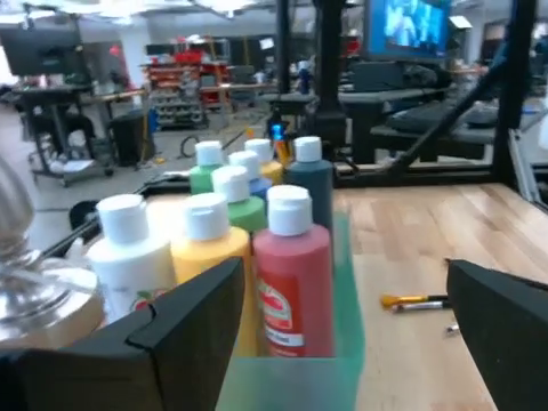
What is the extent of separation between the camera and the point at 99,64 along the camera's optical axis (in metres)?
4.327

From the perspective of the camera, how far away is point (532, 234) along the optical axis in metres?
0.513

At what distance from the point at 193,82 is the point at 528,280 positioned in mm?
4700

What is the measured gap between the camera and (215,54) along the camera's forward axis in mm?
4603

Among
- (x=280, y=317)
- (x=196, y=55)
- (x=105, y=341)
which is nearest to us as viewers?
(x=105, y=341)

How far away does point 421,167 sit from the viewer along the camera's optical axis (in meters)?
0.804

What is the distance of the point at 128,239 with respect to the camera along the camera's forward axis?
0.253 m

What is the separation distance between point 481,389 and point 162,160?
134.54 inches

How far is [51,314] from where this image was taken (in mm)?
374

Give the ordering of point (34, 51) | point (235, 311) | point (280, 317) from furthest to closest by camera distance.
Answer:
point (34, 51) → point (280, 317) → point (235, 311)

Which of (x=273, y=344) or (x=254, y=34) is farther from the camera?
(x=254, y=34)

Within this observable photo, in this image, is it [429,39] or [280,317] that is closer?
[280,317]

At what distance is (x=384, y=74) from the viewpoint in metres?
1.238

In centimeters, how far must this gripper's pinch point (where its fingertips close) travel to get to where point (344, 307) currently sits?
22.8

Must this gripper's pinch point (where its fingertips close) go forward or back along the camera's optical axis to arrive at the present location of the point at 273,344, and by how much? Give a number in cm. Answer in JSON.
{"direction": "forward", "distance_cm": 15.0}

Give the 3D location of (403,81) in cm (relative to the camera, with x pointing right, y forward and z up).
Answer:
(45.6, 125.6, 43.5)

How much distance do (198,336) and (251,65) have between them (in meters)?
4.911

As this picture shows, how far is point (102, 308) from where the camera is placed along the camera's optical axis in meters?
0.409

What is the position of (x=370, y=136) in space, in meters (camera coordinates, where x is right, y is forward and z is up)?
(0.294, 1.098, 0.209)

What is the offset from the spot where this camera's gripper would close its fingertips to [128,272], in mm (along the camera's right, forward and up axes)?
(-114, 139, -23)

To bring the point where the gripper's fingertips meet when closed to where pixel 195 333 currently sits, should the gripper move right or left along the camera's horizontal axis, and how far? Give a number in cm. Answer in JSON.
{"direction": "left", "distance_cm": 3.8}

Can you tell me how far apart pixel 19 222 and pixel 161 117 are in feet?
14.618

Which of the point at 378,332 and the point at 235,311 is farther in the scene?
the point at 378,332

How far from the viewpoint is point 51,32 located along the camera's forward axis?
3.626 meters

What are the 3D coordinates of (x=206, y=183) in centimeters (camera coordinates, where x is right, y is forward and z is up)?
(-7.4, 42.2, 2.5)

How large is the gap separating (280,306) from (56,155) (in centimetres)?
419.8

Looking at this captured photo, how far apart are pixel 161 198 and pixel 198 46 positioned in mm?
4248
